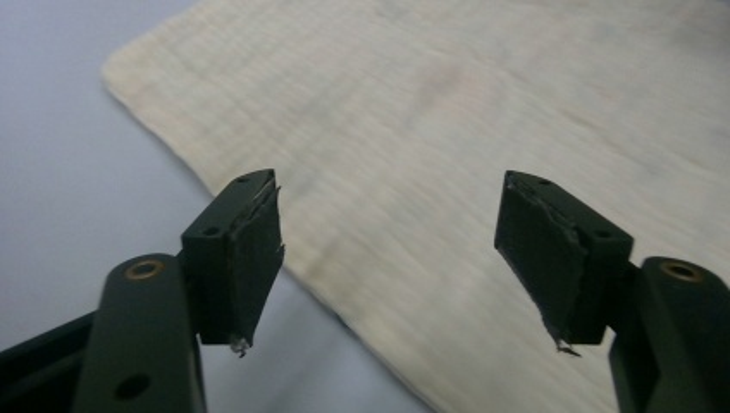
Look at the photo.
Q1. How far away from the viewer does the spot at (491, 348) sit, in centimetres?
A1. 13.5

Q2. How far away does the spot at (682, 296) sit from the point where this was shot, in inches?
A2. 2.5

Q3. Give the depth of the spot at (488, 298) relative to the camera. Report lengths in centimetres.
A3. 14.3

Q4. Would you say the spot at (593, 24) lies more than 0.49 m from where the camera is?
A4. no

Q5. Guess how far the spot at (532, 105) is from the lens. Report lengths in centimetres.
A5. 18.8

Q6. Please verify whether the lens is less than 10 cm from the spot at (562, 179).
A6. no

